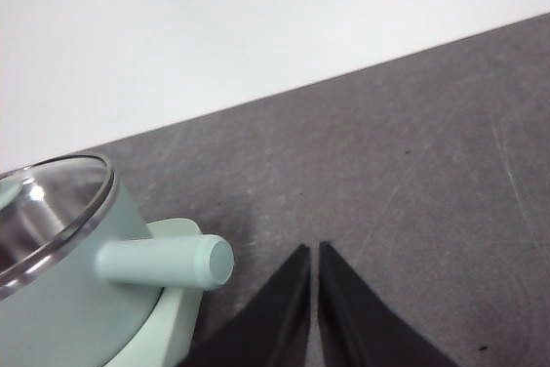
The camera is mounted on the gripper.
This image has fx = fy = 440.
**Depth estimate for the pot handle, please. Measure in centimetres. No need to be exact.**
26 cm

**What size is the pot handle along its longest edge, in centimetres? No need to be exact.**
9 cm

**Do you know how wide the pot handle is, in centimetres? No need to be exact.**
3 cm

